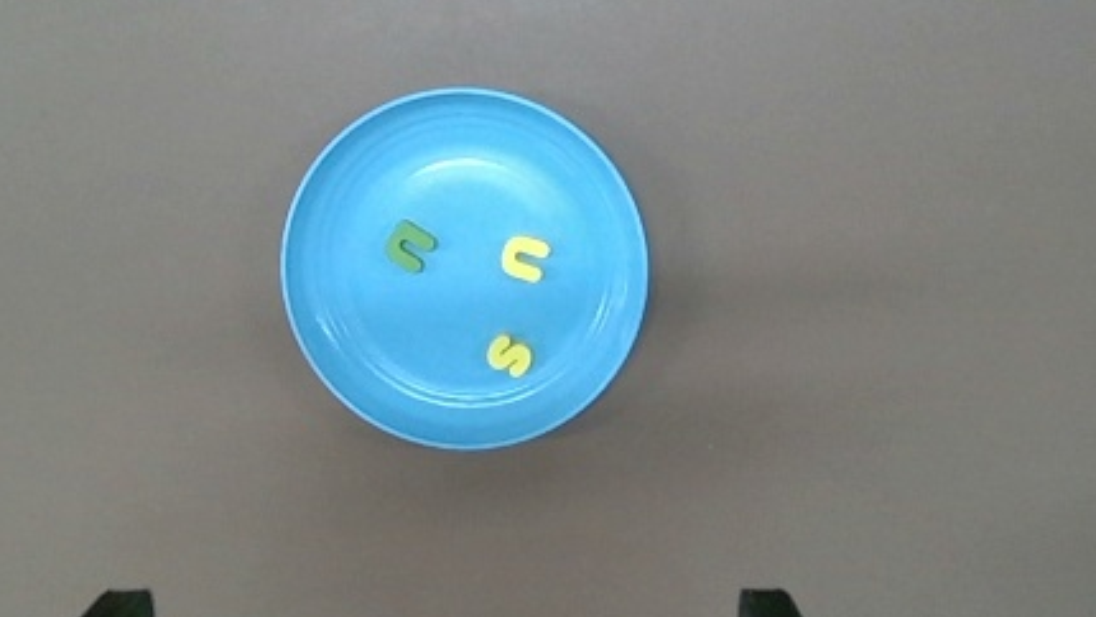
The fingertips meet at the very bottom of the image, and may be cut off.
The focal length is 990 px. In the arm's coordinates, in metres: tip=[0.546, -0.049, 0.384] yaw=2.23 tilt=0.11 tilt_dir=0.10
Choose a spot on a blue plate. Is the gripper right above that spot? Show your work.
Blue plate: pixel (462, 233)
Spot straight below the gripper: (535, 223)
Error right in the image: about -0.040 m
Error up in the image: about -0.004 m
Image right, in the arm's axes = (cos(yaw), sin(yaw)) = (cos(2.23), sin(2.23)) = (-0.612, 0.790)
Image up, in the arm's axes = (-sin(yaw), cos(yaw)) = (-0.790, -0.612)
Move = error right * image right + error up * image up = -0.040 * (-0.612, 0.790) + (-0.004) * (-0.790, -0.612) = (0.028, -0.029) m
Target = tip + move = (0.546, -0.049) + (0.028, -0.029) = (0.574, -0.078) m
Length of the move = sqrt(0.028^2 + (-0.029)^2) = 0.040 m
Lined up (within 0.02 m)? 0.040 >= 0.02, so no
